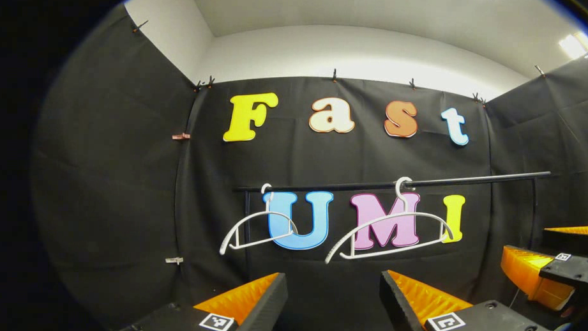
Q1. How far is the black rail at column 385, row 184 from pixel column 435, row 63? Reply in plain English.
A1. Measured in 3D, the distance from the black rail at column 385, row 184 to pixel column 435, row 63 is 1.719 meters.

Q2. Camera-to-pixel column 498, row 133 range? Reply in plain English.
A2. Looking through the camera, pixel column 498, row 133 is about 0.774 meters away.

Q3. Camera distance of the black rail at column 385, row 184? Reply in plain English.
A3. Looking through the camera, the black rail at column 385, row 184 is about 0.443 meters away.

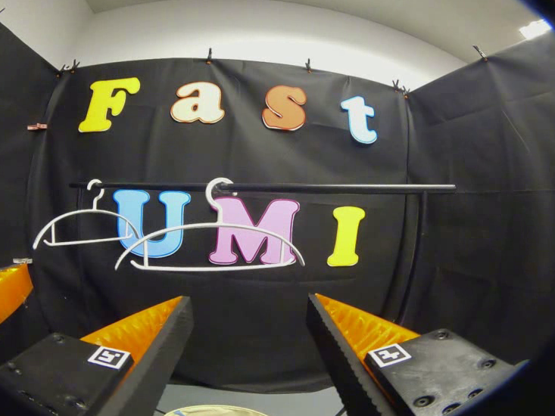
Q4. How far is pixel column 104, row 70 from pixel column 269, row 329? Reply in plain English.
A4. Measured in 3D, the distance from pixel column 104, row 70 to pixel column 269, row 329 is 1.628 meters.

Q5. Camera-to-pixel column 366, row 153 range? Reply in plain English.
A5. Looking through the camera, pixel column 366, row 153 is about 1.087 meters away.

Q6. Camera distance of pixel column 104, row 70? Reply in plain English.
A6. Looking through the camera, pixel column 104, row 70 is about 0.784 meters away.

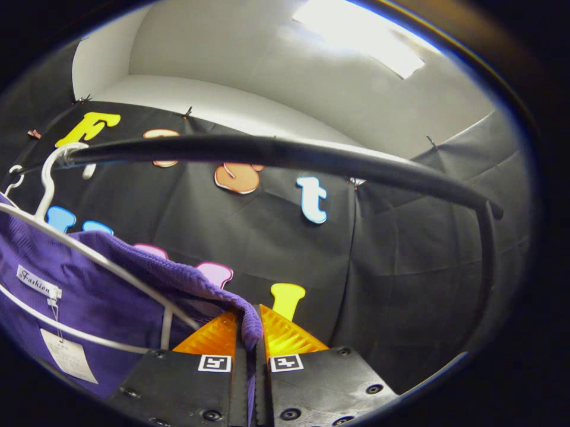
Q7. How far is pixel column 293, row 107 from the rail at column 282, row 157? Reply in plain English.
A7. Measured in 3D, the distance from pixel column 293, row 107 to the rail at column 282, row 157 is 1.975 meters.

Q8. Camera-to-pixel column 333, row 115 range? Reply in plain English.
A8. Looking through the camera, pixel column 333, row 115 is about 1.688 meters away.

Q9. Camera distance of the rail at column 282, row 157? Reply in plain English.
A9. Looking through the camera, the rail at column 282, row 157 is about 0.086 meters away.

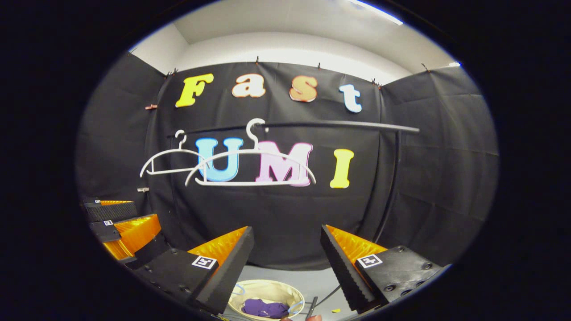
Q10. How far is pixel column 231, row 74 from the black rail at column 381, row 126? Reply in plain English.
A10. Measured in 3D, the distance from pixel column 231, row 74 to the black rail at column 381, row 126 is 1.070 meters.

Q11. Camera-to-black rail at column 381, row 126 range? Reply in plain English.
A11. Looking through the camera, the black rail at column 381, row 126 is about 0.267 meters away.

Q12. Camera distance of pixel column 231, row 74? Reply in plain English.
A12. Looking through the camera, pixel column 231, row 74 is about 0.818 meters away.

